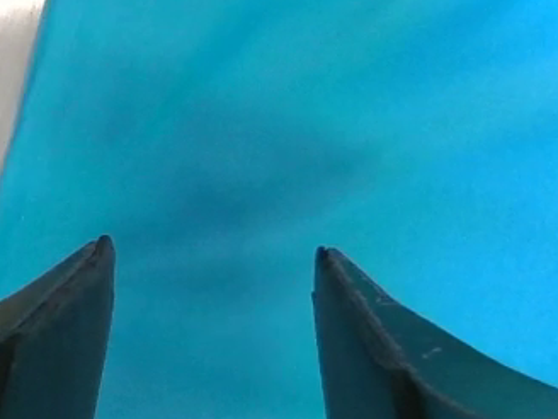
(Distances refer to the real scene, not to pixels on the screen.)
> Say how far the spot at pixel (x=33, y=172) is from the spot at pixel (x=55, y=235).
~2.2 cm
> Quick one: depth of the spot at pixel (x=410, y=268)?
~26.3 cm
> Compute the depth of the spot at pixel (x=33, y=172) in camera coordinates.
~20.7 cm
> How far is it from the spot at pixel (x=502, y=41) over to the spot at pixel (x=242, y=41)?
~10.3 cm
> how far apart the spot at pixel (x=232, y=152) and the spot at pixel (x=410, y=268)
~8.7 cm
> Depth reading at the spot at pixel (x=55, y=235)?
~21.3 cm
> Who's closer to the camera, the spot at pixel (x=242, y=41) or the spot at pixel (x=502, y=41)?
the spot at pixel (x=242, y=41)
